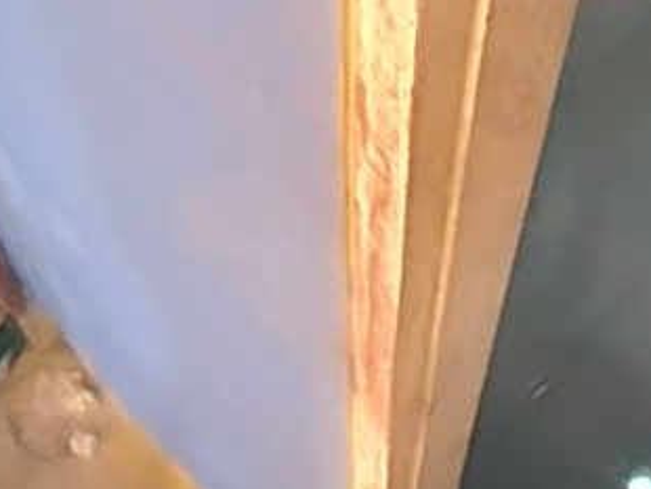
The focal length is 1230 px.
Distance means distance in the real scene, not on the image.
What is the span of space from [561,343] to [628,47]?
2.124 feet

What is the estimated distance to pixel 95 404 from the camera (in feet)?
7.07

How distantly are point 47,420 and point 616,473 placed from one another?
1110 mm

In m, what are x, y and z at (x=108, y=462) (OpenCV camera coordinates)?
(-0.372, 0.375, 2.116)

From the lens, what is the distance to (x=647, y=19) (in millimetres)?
2590

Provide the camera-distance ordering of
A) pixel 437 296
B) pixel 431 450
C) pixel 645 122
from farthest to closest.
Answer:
pixel 645 122 → pixel 431 450 → pixel 437 296

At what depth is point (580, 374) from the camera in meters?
2.49

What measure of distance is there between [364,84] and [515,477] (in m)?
2.04

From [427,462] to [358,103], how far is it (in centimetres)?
52.3

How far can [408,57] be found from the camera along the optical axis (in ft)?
1.72

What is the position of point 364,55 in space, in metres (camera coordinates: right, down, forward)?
(0.018, -0.085, 0.552)

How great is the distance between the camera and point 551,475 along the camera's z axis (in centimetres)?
248.5

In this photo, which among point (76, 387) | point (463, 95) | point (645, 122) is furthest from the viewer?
point (645, 122)

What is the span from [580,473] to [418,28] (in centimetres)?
207.9

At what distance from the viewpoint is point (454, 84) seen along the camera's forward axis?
21.68 inches

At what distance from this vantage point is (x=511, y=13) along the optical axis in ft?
1.74

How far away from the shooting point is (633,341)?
2450mm

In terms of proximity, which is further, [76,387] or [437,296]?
[76,387]

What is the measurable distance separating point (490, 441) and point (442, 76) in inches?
82.12

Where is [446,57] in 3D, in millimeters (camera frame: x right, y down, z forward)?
(52, -80, 529)

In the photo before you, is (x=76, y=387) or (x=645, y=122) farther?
(x=645, y=122)

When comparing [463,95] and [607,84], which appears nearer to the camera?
[463,95]

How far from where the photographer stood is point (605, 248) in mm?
2529
